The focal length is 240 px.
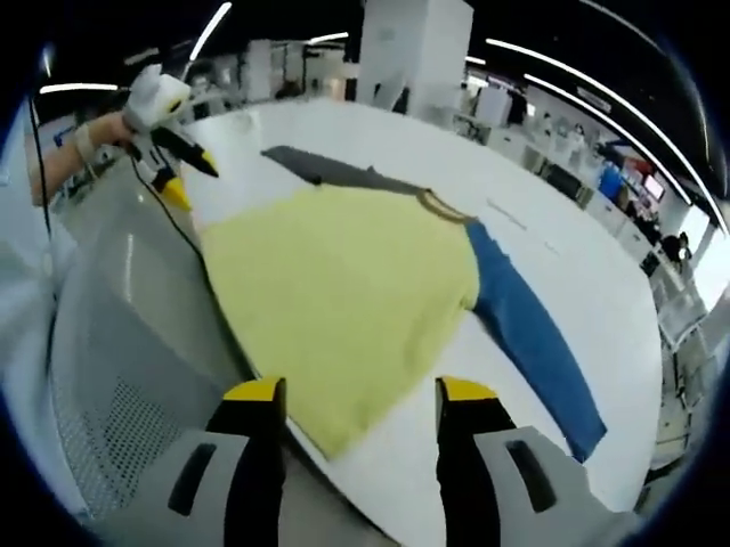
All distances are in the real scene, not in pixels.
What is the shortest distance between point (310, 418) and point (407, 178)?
0.52m

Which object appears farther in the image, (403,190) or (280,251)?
(403,190)

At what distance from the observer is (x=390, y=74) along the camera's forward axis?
7.231 ft

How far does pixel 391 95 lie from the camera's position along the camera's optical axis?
1287 millimetres

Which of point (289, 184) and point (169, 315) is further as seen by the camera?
point (289, 184)

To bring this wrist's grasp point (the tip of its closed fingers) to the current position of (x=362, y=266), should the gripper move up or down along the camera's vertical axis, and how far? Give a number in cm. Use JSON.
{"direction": "up", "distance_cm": 6.6}

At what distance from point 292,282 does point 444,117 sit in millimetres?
3247

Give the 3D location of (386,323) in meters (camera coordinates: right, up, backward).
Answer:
(0.028, -0.054, -0.261)

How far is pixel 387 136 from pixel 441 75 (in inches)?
99.35

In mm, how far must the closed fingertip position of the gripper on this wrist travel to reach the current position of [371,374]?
101

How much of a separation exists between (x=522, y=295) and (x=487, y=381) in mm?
161

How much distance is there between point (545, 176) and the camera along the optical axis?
2.31m

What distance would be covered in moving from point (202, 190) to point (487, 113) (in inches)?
100.33

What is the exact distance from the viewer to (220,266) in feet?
0.95

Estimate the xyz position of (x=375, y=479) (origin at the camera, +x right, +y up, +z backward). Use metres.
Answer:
(0.013, -0.175, -0.150)

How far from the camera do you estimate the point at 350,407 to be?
7.68 inches

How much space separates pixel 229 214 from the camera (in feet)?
1.23

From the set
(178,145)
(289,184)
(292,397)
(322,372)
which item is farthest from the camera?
(289,184)

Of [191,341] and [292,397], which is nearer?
[292,397]

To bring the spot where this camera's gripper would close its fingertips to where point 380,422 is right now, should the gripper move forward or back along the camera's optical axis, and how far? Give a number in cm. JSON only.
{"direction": "forward", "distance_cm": 5.9}

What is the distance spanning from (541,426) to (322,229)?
40.5 cm

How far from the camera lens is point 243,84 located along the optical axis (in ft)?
12.27

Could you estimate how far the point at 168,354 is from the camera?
0.656 feet

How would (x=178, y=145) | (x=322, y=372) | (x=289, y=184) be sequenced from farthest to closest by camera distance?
(x=289, y=184), (x=178, y=145), (x=322, y=372)

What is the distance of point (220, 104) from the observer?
3.50 meters

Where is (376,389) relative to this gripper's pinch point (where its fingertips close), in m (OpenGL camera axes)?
(0.004, -0.053, -0.082)

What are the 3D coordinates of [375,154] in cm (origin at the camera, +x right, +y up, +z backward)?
(4.3, 33.7, -62.1)
